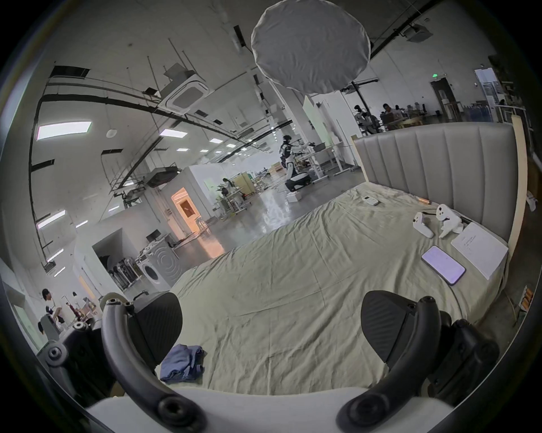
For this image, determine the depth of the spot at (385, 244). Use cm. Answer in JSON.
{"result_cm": 53}
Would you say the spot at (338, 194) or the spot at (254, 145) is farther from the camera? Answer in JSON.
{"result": "spot at (254, 145)"}
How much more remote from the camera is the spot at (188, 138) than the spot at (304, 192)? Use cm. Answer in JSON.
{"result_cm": 269}
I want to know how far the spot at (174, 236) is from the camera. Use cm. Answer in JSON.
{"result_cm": 693}
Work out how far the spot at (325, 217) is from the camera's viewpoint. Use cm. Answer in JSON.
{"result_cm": 101}
